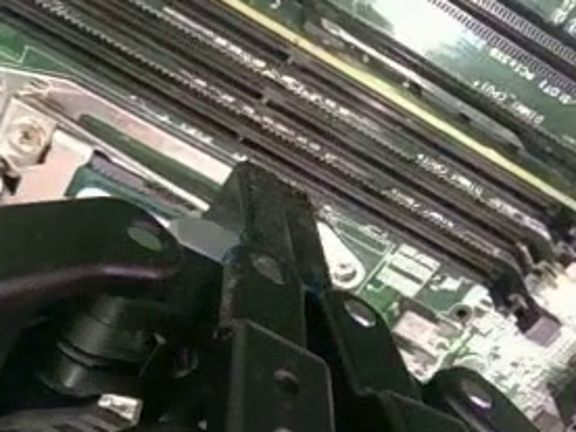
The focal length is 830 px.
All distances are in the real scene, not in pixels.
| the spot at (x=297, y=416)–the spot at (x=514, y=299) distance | 5 inches. |
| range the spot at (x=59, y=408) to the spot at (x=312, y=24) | 4 inches. |
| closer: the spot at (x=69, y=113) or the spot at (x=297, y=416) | The spot at (x=297, y=416). |
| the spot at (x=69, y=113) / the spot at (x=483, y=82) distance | 4 inches. |
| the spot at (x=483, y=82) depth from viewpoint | 7 inches. |
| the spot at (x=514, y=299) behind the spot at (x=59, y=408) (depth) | 4 inches. |
